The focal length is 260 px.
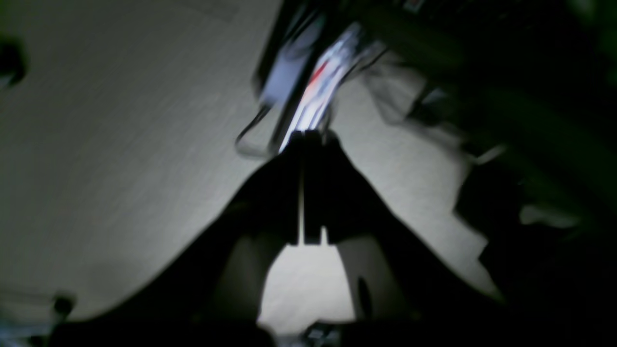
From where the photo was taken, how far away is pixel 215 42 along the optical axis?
0.467 meters

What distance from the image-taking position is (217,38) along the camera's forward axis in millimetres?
465

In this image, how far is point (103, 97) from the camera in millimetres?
470
